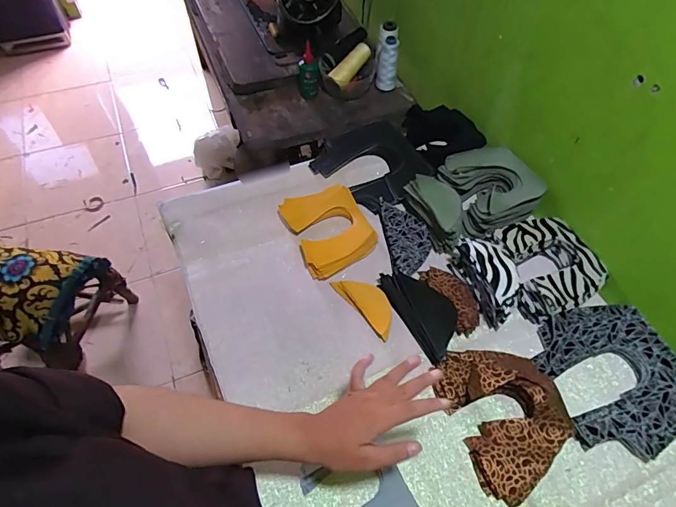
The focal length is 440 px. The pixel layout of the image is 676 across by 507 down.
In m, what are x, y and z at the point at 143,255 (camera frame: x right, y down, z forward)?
(-0.743, 0.006, 1.664)

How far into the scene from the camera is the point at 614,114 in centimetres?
59.1

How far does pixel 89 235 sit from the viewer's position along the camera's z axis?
5.643 feet

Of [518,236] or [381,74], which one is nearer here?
[518,236]

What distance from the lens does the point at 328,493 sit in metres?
0.537

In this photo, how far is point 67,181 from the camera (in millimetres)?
1921

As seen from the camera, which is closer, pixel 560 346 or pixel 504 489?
pixel 504 489

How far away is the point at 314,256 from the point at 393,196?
20.0 centimetres

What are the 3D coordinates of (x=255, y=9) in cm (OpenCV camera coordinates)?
(-21.7, -64.3, 115.0)

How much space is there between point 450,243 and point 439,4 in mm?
558

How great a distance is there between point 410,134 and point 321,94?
9.20 inches

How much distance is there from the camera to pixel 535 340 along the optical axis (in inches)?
25.81

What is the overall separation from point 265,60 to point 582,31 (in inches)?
28.79

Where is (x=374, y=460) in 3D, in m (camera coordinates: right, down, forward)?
(0.035, 0.198, 0.418)

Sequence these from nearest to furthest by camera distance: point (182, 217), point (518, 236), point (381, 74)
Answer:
point (518, 236) → point (182, 217) → point (381, 74)

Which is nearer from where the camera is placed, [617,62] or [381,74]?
[617,62]

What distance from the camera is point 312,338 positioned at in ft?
2.142

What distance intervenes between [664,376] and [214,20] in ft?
4.034

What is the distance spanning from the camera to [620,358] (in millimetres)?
642

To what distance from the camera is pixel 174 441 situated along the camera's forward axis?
0.403 meters

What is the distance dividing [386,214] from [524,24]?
0.381 meters

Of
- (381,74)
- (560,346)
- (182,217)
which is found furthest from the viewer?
(381,74)

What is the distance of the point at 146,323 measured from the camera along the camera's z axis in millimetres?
1476
